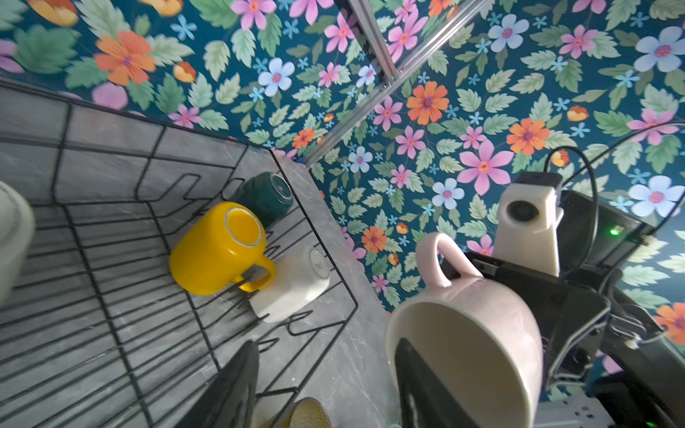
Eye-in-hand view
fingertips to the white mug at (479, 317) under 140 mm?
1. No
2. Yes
2
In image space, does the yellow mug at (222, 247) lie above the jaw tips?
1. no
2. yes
2
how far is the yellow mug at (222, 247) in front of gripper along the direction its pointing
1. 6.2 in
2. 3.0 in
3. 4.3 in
1
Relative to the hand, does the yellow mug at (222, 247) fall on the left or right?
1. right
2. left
2
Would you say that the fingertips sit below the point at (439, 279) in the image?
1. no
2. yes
2
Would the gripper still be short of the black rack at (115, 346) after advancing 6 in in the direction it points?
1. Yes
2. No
2
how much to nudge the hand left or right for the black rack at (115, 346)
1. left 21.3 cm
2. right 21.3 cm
1
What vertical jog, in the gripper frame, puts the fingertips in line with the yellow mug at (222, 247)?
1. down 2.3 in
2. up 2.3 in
1
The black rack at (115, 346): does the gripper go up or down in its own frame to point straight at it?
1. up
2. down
2
